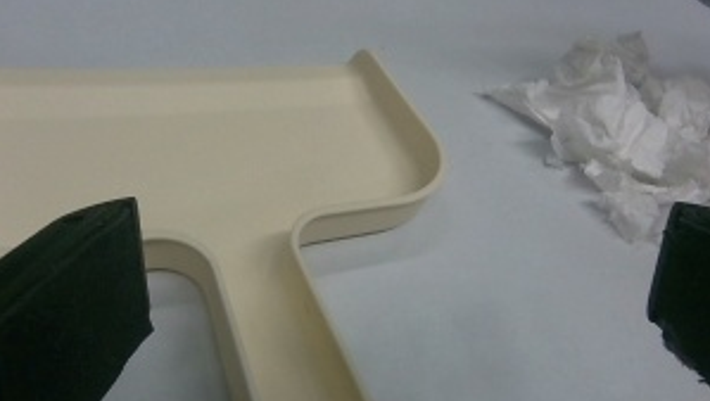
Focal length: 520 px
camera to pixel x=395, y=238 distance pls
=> About 18.5 cm.
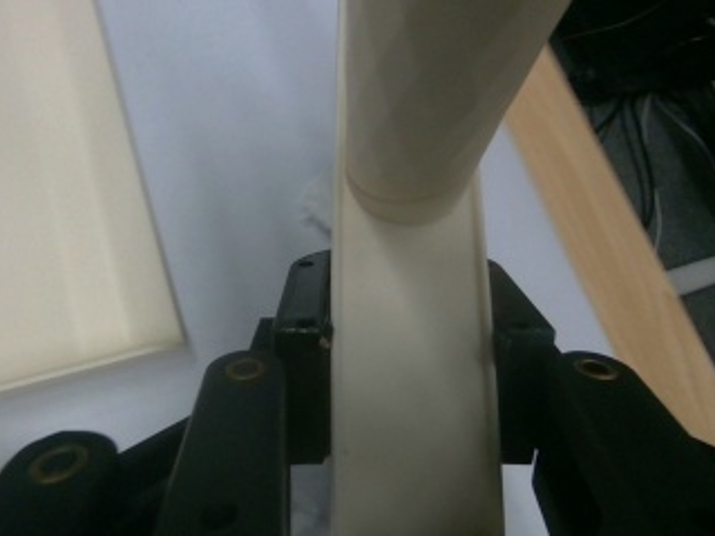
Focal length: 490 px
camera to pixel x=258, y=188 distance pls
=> About 18.4 cm.
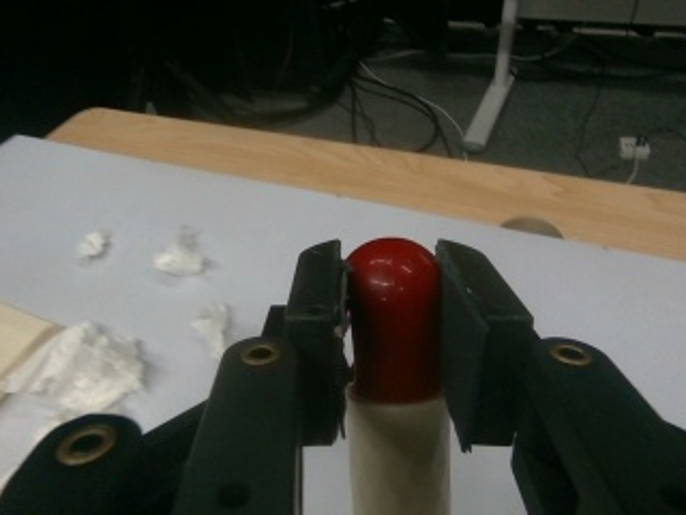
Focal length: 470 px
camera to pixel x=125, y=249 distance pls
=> About 37.1 cm.
